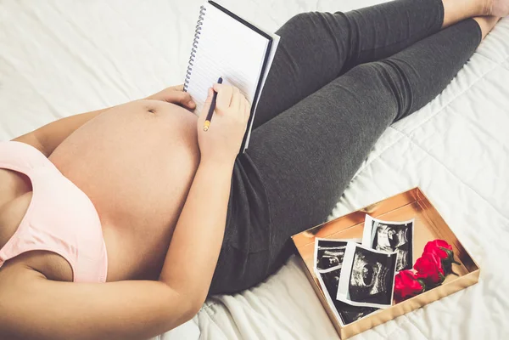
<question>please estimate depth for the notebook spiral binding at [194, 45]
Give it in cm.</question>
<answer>141.7 centimetres</answer>
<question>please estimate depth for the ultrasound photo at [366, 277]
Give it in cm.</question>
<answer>138.9 centimetres</answer>
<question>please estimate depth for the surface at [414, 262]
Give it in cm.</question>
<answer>141.1 centimetres</answer>
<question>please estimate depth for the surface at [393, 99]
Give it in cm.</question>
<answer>159.6 centimetres</answer>
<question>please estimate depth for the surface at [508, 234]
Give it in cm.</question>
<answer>143.6 centimetres</answer>
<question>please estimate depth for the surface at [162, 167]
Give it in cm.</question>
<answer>133.9 centimetres</answer>
